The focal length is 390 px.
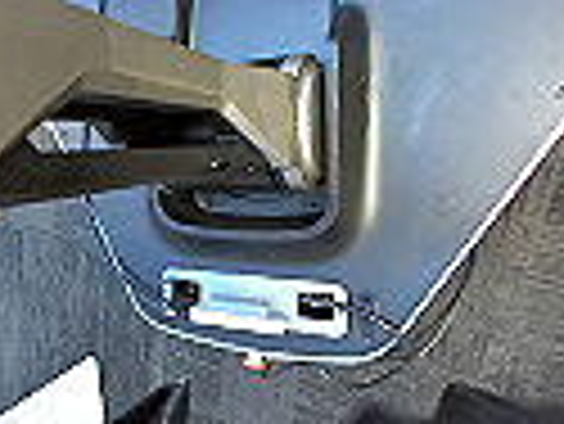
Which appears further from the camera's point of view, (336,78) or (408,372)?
(408,372)

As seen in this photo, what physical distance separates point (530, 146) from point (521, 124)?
0.020 m

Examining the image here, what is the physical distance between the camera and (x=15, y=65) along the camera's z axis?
12.4 cm

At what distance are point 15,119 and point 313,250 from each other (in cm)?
31.6

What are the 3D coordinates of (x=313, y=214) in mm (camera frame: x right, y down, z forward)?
(34, 3, 440)

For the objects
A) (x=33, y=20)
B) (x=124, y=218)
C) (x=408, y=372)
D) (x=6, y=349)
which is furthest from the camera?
(x=6, y=349)

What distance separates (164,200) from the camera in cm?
45.4

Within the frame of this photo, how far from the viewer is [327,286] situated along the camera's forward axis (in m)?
0.413

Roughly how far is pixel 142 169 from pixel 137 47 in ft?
0.195

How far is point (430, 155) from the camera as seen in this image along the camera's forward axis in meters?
0.374

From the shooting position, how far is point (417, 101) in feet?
1.218

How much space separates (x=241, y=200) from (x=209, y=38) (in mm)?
196

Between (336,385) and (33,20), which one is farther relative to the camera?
(336,385)

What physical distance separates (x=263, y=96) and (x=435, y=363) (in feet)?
1.908

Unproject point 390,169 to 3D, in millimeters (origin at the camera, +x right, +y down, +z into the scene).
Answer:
(103, -41, 388)

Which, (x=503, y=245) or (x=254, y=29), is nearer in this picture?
(x=254, y=29)

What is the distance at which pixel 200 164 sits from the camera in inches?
10.08

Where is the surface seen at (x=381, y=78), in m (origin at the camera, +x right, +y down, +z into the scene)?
(0.092, -0.124, 0.379)

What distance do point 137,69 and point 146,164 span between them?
0.049m

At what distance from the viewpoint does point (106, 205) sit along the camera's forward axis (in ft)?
1.660

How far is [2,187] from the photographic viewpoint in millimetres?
128

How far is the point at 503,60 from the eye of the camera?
1.140ft

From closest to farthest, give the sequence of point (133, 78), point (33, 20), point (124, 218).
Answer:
point (33, 20) < point (133, 78) < point (124, 218)
